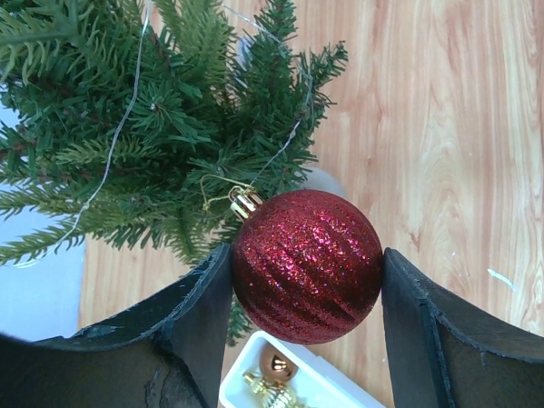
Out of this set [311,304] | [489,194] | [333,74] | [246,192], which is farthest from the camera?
[489,194]

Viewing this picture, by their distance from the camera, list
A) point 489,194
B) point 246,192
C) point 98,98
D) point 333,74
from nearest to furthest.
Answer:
point 246,192
point 98,98
point 333,74
point 489,194

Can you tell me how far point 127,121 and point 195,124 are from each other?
0.092ft

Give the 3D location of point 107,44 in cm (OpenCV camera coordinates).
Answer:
(-6.6, -6.5, 16.6)

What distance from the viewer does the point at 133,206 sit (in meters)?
0.191

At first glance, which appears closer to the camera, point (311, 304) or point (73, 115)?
point (311, 304)

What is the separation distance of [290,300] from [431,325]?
53 mm

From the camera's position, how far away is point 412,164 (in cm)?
45.9

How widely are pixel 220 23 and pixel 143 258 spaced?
47.3 cm

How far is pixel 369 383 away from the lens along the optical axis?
44.4cm

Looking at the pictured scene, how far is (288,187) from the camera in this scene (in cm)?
21.5

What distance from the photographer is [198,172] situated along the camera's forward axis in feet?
0.623

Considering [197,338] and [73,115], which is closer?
[197,338]

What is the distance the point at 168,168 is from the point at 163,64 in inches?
1.93

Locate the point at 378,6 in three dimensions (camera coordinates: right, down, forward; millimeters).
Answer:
(139, -258, 504)

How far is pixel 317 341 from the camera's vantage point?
0.134m

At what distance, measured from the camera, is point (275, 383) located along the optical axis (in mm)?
452

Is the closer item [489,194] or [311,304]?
[311,304]

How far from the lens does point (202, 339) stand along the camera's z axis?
0.098 meters

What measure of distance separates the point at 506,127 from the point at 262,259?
410mm

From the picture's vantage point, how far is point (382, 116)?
0.481 meters

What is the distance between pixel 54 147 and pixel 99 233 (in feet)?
0.166

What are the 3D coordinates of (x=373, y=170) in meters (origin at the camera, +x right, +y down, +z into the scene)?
(0.126, -0.042, 0.477)
